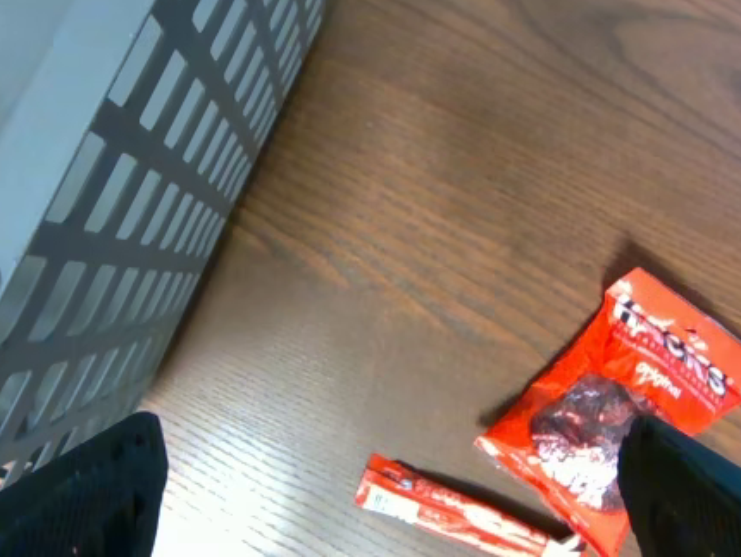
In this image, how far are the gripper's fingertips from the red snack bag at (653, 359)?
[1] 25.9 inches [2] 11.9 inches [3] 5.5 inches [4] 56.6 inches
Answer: [2] 11.9 inches
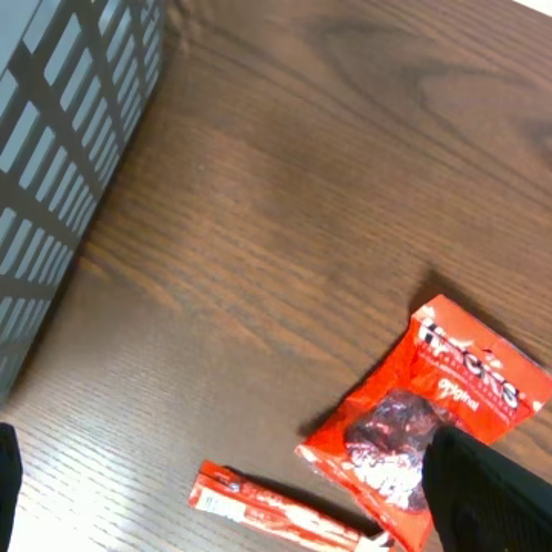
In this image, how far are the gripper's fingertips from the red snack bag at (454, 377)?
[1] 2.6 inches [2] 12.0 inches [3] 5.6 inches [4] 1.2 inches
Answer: [2] 12.0 inches
